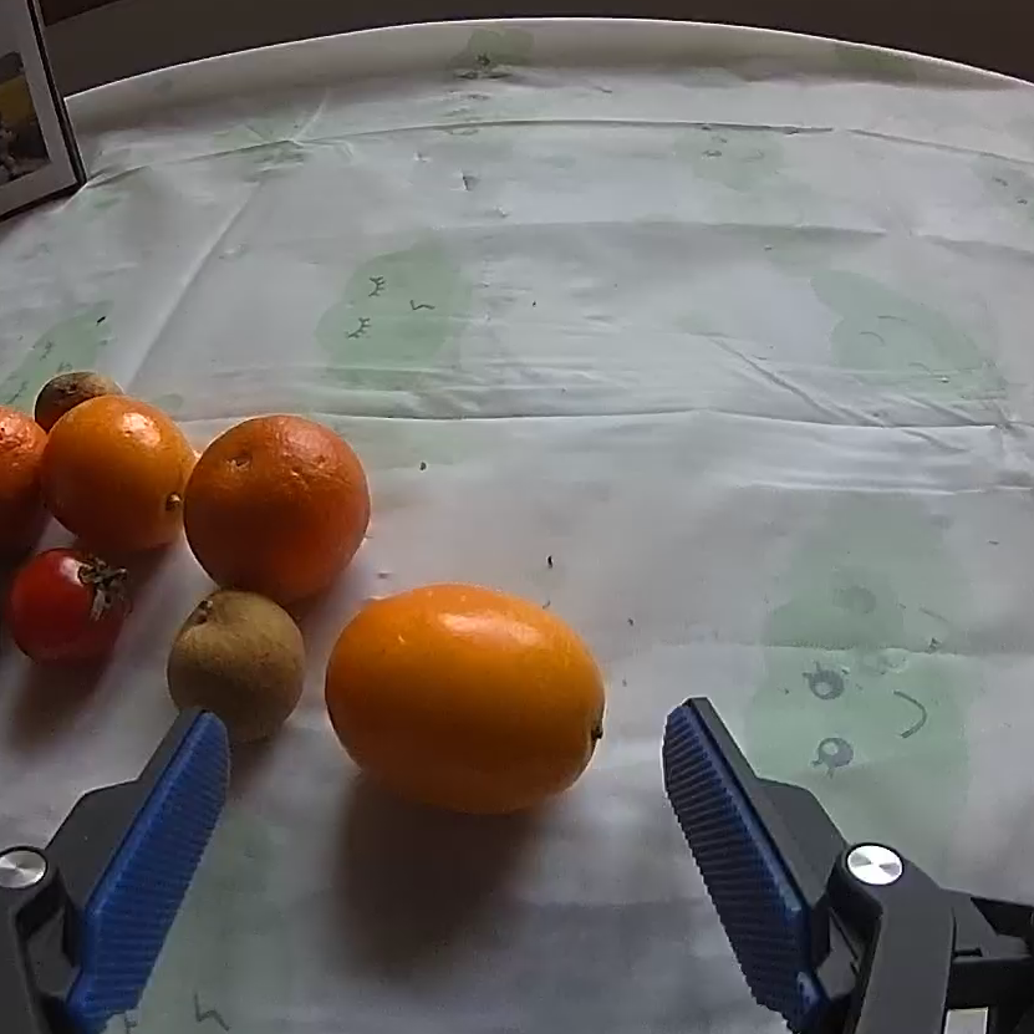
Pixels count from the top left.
Width-wise, the oval orange fruit located at (x=463, y=694) comes in at 4.4 cm.
